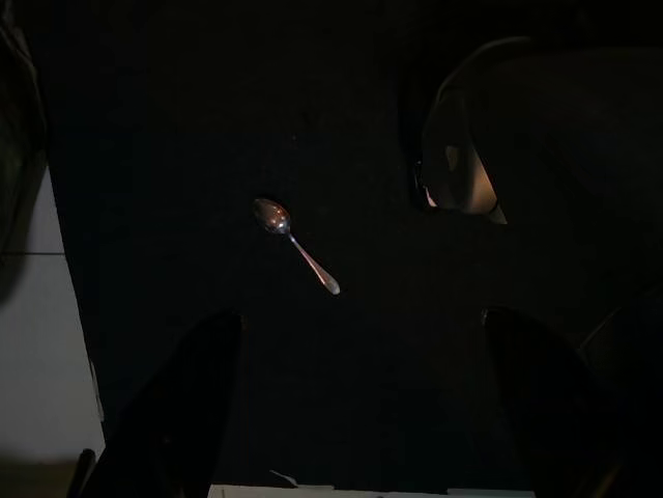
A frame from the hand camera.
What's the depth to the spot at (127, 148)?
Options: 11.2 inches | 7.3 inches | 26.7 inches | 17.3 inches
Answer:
17.3 inches
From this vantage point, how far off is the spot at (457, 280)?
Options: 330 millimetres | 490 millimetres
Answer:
490 millimetres
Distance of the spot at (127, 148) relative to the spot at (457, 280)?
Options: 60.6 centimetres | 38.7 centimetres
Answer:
38.7 centimetres
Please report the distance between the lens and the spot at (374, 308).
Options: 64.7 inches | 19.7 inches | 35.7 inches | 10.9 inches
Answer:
19.7 inches
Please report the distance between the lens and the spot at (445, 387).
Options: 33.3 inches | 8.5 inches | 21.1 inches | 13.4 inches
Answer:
21.1 inches
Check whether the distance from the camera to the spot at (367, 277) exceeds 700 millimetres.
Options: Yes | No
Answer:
No
